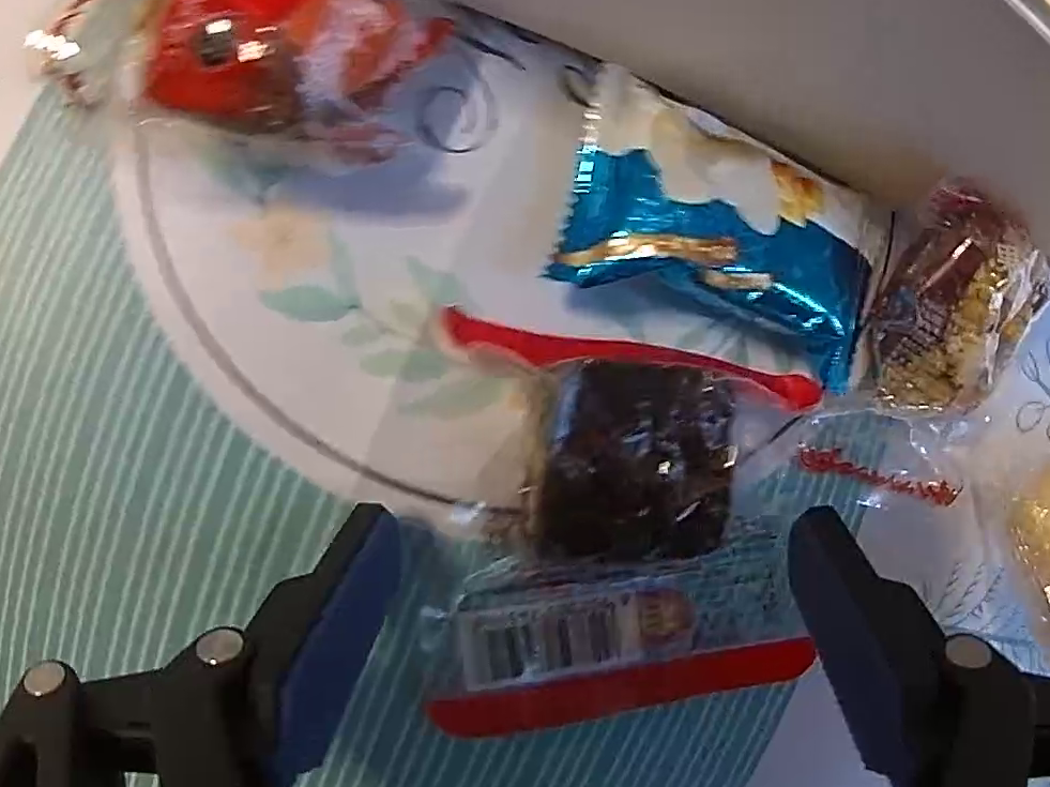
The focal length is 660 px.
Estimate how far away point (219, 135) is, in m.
0.110
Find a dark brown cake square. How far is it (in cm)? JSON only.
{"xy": [633, 469], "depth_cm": 12.2}
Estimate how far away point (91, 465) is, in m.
0.096
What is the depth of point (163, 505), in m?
0.100
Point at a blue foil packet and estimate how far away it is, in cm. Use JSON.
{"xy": [697, 255], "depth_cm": 13.2}
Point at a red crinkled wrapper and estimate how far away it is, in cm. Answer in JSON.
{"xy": [248, 51], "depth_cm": 9.5}
